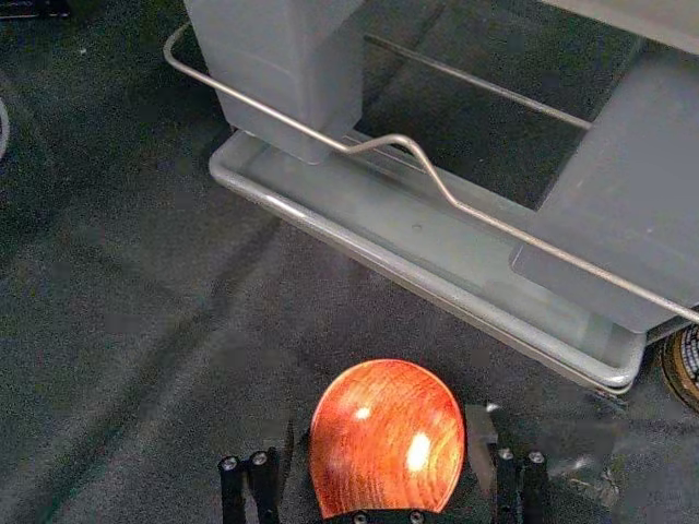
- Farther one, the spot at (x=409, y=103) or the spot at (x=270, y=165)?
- The spot at (x=409, y=103).
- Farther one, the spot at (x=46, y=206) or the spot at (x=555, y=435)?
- The spot at (x=46, y=206).
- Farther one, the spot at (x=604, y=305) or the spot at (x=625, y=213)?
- The spot at (x=604, y=305).
